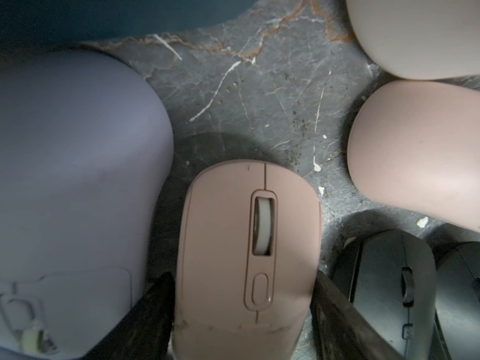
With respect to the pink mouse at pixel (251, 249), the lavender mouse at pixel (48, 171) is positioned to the left in the frame.
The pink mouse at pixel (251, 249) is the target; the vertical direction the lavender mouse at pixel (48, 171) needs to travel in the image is down.
